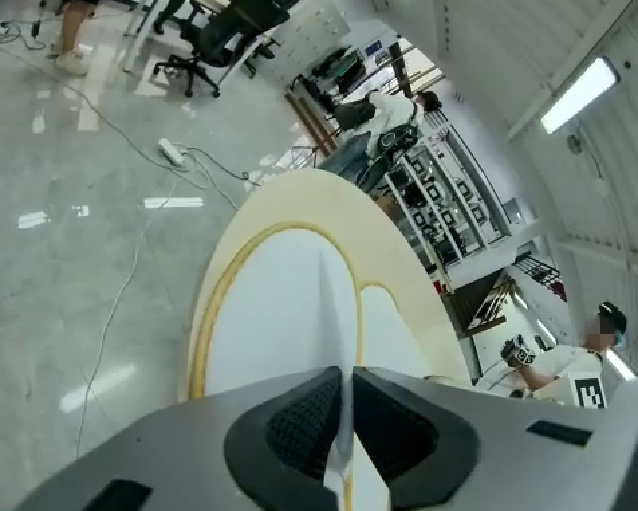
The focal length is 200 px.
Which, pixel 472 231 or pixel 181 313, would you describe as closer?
pixel 181 313

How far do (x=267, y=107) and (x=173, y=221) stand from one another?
2.56 meters

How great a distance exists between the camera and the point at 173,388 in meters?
0.57

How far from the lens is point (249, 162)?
166.6 centimetres

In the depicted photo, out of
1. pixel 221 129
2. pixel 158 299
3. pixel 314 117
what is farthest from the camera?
pixel 314 117

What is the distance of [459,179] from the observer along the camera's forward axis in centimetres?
266.8

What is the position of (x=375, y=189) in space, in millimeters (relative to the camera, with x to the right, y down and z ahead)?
(1035, -1235, 3587)

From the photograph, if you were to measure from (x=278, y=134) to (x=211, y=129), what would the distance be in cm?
114.0

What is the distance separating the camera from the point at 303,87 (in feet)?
13.67

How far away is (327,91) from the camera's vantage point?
4.66 meters

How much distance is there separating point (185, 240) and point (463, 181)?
11.484 ft

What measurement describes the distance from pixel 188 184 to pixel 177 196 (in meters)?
0.13

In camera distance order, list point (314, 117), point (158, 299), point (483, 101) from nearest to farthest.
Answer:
point (158, 299), point (483, 101), point (314, 117)

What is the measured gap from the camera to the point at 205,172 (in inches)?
48.20

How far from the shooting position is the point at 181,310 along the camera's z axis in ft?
2.48

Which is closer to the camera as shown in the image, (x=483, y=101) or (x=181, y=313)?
(x=181, y=313)

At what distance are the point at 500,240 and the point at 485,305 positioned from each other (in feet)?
13.55

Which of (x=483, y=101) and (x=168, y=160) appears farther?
(x=483, y=101)

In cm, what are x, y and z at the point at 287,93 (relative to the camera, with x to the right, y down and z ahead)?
(-73.5, -340.2, 368.5)

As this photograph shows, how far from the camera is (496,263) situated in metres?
4.18

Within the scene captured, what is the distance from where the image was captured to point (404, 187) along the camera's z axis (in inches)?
125.01

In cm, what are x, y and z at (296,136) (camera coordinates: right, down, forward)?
(-36.6, -182.1, 289.4)

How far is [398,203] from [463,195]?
1.04 m
